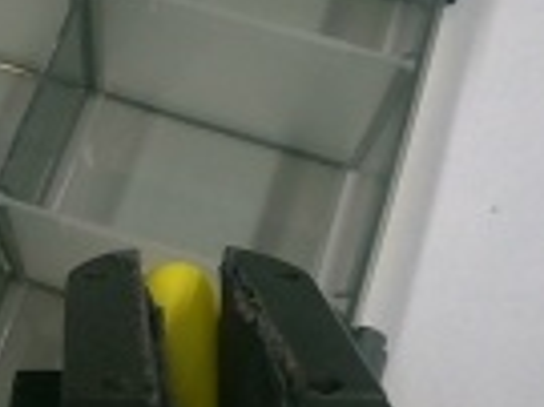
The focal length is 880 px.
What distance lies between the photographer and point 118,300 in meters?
0.091

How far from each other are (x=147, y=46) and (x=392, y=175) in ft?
0.188

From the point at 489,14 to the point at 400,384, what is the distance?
97 millimetres

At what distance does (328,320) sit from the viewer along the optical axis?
89 millimetres

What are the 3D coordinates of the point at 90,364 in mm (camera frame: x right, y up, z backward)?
(-17, -15, -78)

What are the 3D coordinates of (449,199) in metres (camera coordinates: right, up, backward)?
(0.038, 0.000, -0.208)

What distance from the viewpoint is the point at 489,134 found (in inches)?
8.53

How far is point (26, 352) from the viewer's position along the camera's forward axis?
0.175 m

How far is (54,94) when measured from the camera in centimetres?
17.0

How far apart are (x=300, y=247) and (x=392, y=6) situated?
68mm

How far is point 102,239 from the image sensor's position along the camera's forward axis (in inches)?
5.89

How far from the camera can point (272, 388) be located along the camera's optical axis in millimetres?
80

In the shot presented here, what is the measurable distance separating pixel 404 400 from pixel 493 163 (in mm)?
61

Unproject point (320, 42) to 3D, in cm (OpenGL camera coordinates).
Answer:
(0.8, 2.9, -16.8)

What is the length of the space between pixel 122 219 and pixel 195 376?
0.326 feet

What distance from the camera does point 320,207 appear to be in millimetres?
201

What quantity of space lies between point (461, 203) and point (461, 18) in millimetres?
49

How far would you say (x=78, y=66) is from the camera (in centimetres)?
18.4
